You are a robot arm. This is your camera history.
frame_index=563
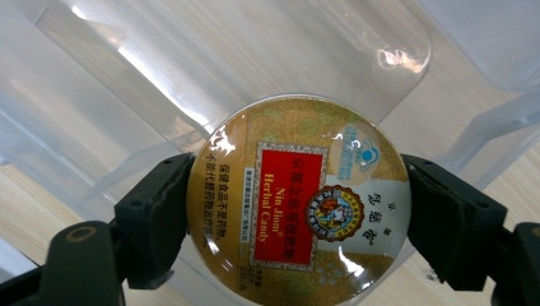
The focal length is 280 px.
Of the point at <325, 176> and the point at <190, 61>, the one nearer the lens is the point at <325, 176>.
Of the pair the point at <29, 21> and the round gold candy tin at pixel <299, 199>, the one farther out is the point at <29, 21>.
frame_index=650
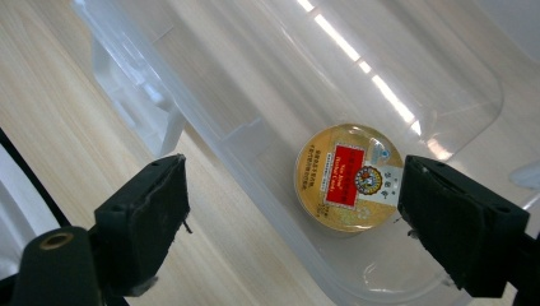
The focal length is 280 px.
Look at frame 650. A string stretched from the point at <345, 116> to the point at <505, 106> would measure 0.117 m.
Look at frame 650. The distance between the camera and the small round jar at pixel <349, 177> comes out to 0.175 m.
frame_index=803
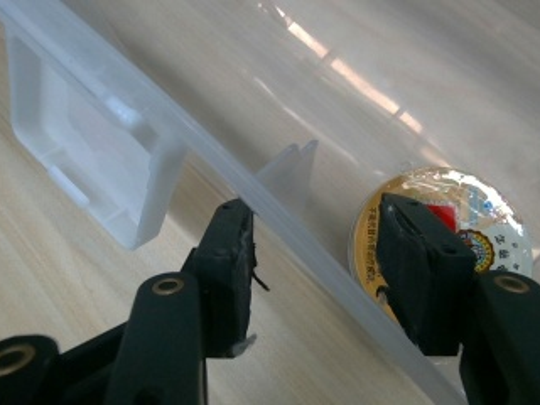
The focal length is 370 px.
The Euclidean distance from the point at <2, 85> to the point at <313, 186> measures 0.179 m.
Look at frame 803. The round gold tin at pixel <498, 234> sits 0.140 m from the camera.
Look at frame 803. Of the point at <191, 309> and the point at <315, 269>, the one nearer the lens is the point at <191, 309>.
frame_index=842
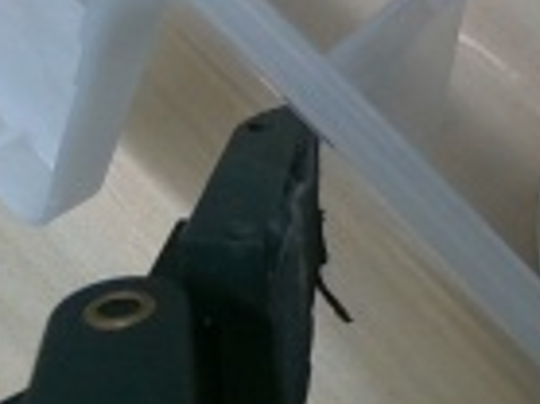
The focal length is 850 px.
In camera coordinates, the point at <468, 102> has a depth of 0.173 m.
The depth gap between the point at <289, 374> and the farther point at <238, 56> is 0.104 m.
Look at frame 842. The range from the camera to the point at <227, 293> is 0.074 m.
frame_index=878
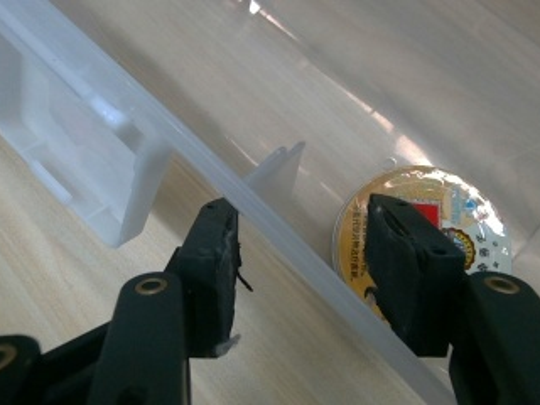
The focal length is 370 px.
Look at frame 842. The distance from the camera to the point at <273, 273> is 0.074 m.
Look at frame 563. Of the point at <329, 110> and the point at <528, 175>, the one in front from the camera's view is the point at <329, 110>.
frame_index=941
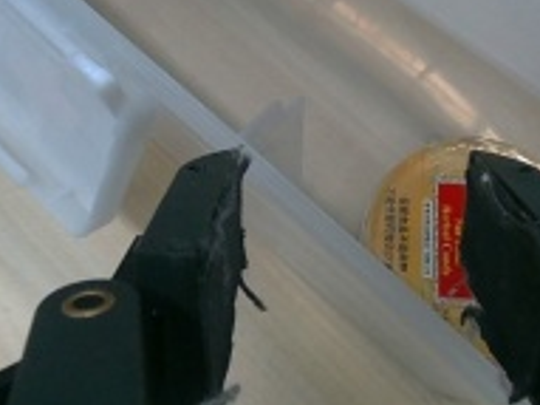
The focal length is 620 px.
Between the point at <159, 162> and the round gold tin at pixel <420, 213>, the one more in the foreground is the round gold tin at pixel <420, 213>.
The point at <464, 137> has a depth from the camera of 0.229 m.
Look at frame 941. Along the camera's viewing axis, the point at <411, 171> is 0.197 m out.
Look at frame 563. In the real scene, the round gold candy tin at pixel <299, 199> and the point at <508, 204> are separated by 0.221 m, point to point.
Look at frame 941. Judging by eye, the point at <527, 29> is 0.241 m from the camera.
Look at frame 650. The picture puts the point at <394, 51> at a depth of 0.208 m.
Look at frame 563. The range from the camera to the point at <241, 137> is 0.068 m.
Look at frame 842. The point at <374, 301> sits 0.170 m from the camera.
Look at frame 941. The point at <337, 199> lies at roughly 0.223 m from the camera.
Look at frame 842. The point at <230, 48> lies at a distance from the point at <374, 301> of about 0.062 m.
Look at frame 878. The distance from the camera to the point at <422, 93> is 0.190 m.
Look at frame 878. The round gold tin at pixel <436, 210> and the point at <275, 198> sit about 0.071 m from each other.
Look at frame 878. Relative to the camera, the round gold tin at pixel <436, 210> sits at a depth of 0.149 m.
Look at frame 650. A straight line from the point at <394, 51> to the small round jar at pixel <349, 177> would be 0.107 m long.
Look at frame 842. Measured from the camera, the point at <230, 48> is 0.183 m away.
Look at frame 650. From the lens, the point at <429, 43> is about 0.208 m away.
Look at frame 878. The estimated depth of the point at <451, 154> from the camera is 0.183 m.
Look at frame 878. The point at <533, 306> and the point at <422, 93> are 0.151 m apart.
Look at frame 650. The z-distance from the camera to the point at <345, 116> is 0.206 m.
